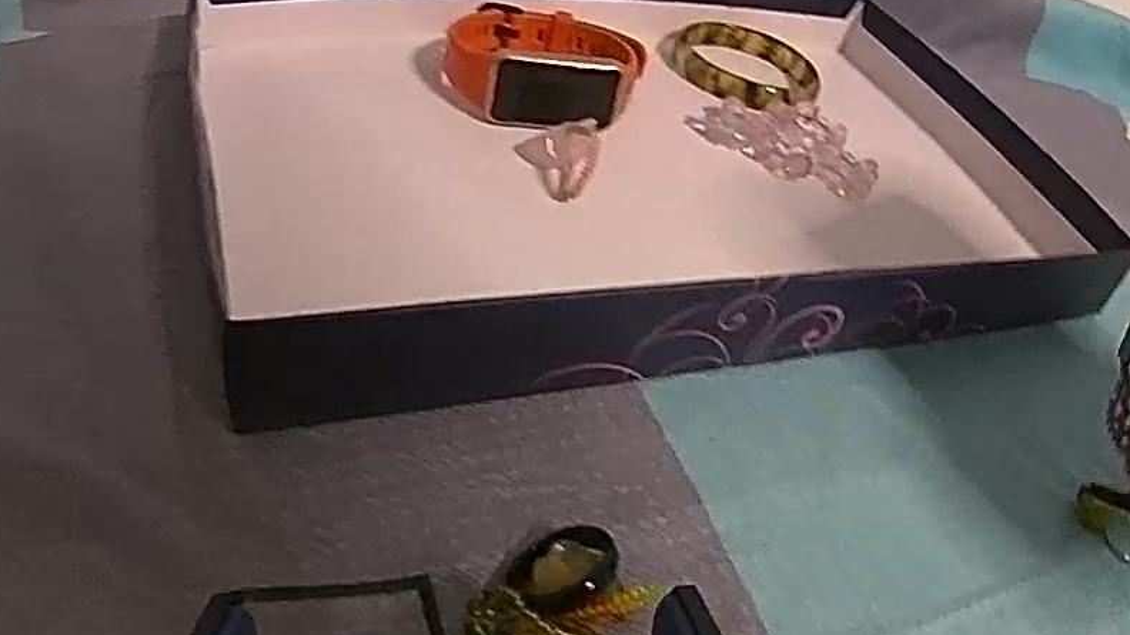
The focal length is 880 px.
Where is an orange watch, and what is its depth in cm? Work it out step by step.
Position in the image: (521, 69)
Opposite edges: (446, 56), (634, 82)
Apparent size = √((634 − 446)² + (82 − 56)²) = 190 px
True size ≈ 6.1 cm
Distance = focal length × true size ÷ apparent size = 880 × 6.1 ÷ 190 = 28.3 cm
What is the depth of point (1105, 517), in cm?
18.5
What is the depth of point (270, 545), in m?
0.163
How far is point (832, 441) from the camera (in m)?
0.200
